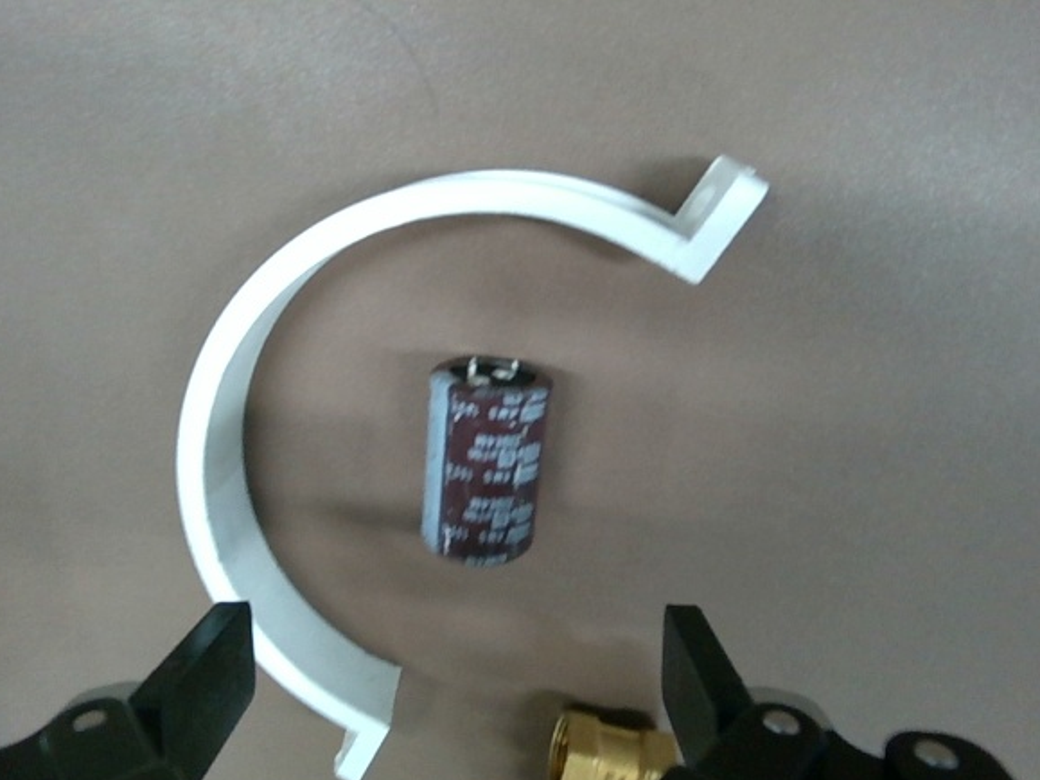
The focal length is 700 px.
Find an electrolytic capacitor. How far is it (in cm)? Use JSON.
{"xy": [491, 459], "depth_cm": 16.3}
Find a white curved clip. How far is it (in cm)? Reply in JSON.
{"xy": [214, 462], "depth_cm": 17.9}
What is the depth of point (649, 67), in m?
0.16
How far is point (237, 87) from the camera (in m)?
0.17
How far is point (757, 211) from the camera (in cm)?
17.0
